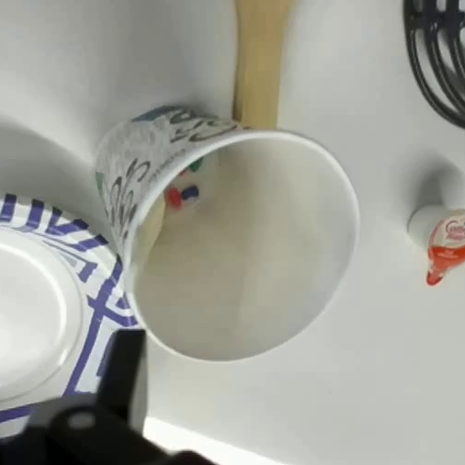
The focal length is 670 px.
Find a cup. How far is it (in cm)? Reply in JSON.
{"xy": [230, 202], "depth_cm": 32.6}
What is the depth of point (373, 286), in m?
0.41
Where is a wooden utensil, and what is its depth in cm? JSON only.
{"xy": [262, 39], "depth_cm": 32.2}
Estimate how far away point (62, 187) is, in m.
0.32
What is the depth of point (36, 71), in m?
0.30
